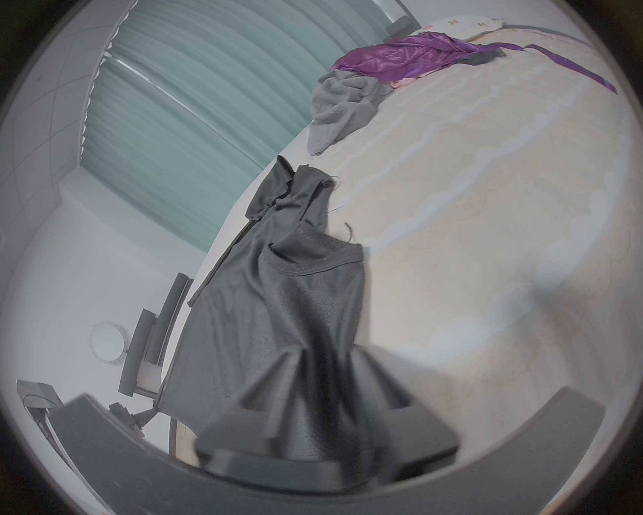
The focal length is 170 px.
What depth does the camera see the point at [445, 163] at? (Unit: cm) Roughly 10.6 cm from the viewpoint.
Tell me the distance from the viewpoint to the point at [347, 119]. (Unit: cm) About 25.2 cm from the camera.
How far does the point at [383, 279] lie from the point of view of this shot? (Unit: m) It's 0.102 m away.
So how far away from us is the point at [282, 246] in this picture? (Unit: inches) I'd say 7.6 in.
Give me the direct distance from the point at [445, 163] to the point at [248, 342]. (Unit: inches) I get 10.3 in.
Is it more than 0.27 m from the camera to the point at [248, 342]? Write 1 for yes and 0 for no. 0
